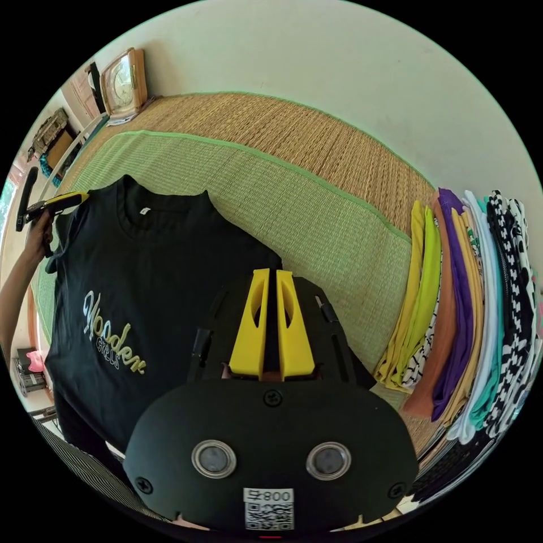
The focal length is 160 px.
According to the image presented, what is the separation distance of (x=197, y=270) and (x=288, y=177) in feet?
0.602

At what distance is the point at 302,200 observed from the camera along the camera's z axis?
0.205 metres

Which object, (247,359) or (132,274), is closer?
(247,359)

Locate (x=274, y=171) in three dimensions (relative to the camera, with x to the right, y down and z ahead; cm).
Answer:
(0.5, -15.9, 21.0)

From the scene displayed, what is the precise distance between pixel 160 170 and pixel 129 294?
0.712ft

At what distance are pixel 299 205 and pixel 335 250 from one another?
0.078 metres

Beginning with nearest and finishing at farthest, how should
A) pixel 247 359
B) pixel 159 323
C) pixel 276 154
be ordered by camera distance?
pixel 247 359, pixel 159 323, pixel 276 154

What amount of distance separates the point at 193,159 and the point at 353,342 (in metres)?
0.372

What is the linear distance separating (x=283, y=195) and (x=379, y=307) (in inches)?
8.16

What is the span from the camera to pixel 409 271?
0.654ft

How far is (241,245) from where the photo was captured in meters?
0.182

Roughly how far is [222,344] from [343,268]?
0.580ft

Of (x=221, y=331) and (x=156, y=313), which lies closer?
(x=221, y=331)

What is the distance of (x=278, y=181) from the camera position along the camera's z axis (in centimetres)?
20.8

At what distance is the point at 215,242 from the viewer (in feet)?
0.593

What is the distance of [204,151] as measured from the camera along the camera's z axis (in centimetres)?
21.2

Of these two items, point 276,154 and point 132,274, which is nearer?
point 132,274

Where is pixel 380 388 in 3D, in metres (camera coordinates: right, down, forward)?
(0.169, 0.172, 0.172)

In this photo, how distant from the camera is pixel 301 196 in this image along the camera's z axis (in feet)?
0.676

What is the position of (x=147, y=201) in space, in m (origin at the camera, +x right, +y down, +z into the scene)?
(-0.196, -0.119, 0.188)

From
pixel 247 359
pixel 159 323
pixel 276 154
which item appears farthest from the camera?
pixel 276 154

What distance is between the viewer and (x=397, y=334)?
18.0 centimetres

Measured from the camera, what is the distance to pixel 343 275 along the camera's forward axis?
19.2cm
